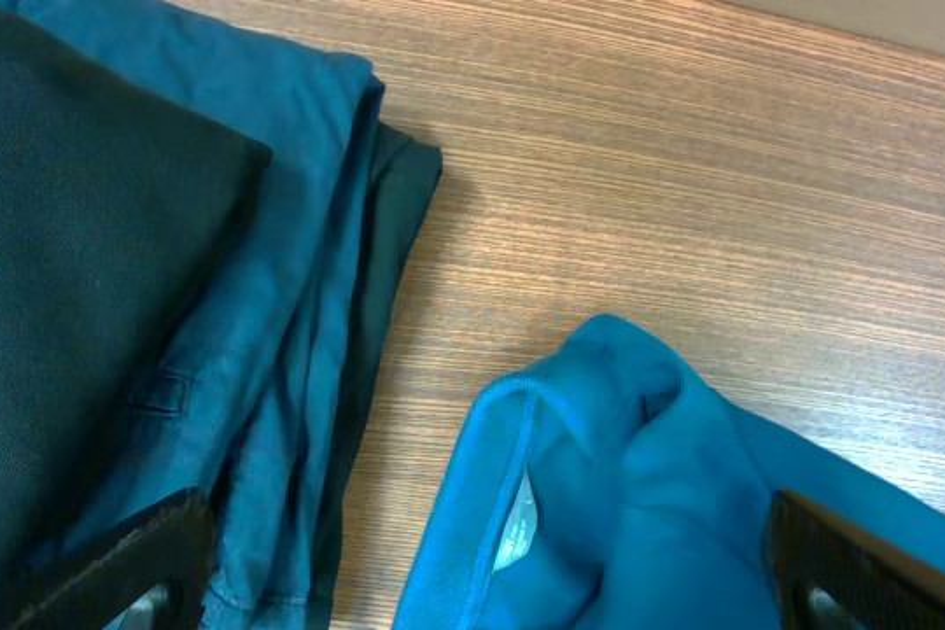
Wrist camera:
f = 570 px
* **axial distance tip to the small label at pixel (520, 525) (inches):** 5.0
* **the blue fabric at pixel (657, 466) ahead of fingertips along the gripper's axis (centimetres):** 13.3
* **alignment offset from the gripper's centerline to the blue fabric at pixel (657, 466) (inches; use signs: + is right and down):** [3.0, 4.1]
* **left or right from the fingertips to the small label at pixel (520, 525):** right
